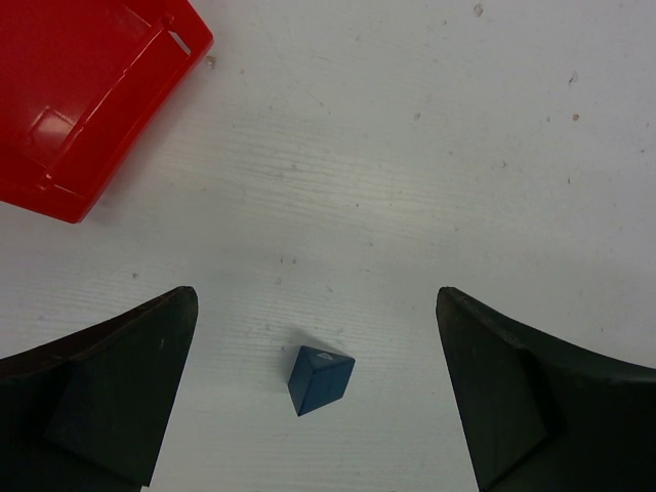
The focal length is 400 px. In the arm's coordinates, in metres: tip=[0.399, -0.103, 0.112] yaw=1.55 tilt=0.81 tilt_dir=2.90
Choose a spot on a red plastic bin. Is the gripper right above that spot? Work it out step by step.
Red plastic bin: pixel (89, 67)
Spot straight below the gripper: (280, 278)
Offset right in the picture ≈ -0.102 m
Offset up in the picture ≈ 0.118 m
Picture right, in the arm's axes = (cos(yaw), sin(yaw)) = (cos(1.55), sin(1.55)) = (0.021, 1.000)
Picture up, in the arm's axes = (-sin(yaw), cos(yaw)) = (-1.000, 0.021)
Move = offset right * picture right + offset up * picture up = -0.102 * (0.021, 1.000) + 0.118 * (-1.000, 0.021) = (-0.120, -0.100) m
Goal = tip + move = (0.399, -0.103) + (-0.120, -0.100) = (0.279, -0.203) m
Length of the move = sqrt((-0.120)^2 + (-0.100)^2) = 0.156 m
Lined up (within 0.02 m)? 0.156 >= 0.02, so no
